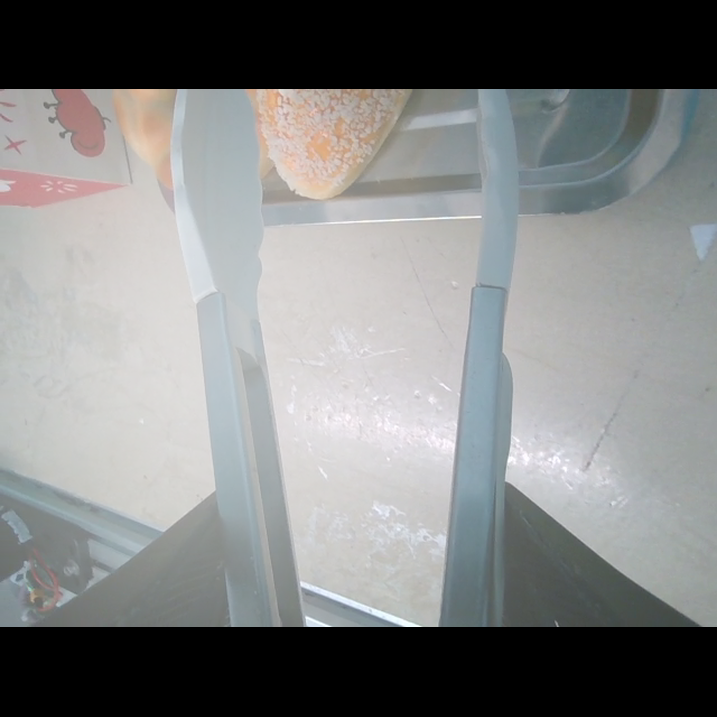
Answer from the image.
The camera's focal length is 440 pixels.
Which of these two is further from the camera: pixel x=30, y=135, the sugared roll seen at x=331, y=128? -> Pixel x=30, y=135.
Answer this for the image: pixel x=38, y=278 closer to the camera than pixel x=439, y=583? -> No.
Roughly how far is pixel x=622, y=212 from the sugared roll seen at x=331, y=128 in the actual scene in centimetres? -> About 12.2 centimeters.
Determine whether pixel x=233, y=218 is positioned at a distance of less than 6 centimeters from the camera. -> No.
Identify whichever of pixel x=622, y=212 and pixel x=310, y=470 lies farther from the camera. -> Pixel x=310, y=470.
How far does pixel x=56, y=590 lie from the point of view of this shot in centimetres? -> About 42.5 centimeters.
